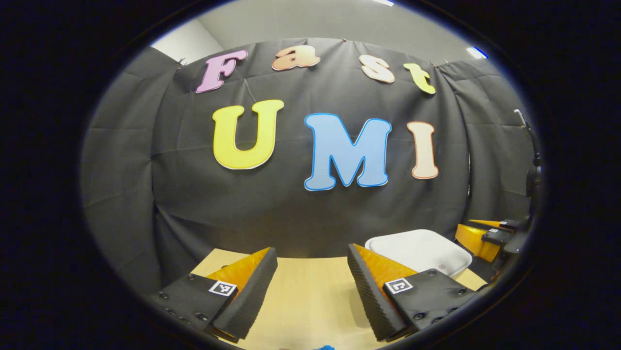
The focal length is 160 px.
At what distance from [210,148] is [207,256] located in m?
0.553

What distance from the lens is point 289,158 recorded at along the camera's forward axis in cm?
53.3

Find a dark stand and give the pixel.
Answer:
(531, 179)

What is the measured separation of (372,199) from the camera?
1.787 ft

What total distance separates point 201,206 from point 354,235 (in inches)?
25.63

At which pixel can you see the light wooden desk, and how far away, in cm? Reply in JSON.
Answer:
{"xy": [310, 291], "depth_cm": 38.2}

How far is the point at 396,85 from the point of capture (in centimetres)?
50.1

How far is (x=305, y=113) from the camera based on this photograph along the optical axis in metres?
0.522

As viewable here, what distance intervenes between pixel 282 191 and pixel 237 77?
61.8 cm

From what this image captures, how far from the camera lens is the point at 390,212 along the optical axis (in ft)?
1.798

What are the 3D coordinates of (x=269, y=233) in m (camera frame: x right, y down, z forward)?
(-0.162, 0.251, 0.550)

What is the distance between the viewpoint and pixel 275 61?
47.4 cm

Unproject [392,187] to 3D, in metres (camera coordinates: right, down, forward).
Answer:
(0.318, 0.051, 0.544)

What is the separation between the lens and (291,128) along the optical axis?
1.725 ft

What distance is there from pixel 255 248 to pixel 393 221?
1.909 feet

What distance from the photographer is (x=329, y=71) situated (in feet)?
1.648
